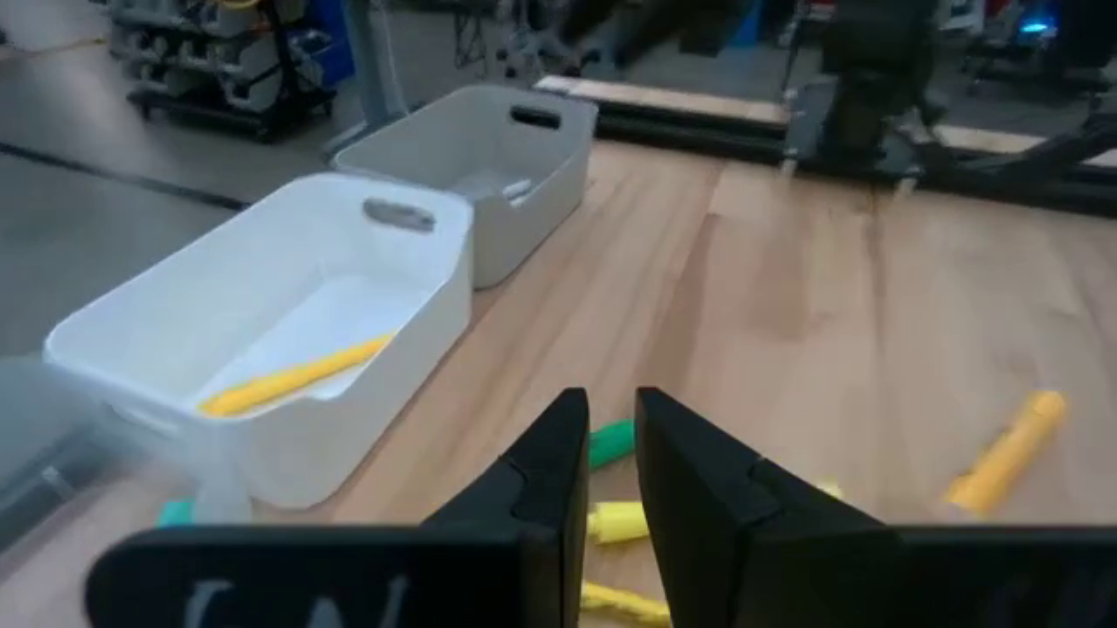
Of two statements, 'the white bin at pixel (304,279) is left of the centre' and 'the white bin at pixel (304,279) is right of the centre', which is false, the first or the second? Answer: The second.
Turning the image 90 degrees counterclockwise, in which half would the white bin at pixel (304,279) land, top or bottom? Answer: Bottom.
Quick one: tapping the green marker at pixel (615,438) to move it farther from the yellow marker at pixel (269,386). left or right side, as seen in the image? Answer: Left.
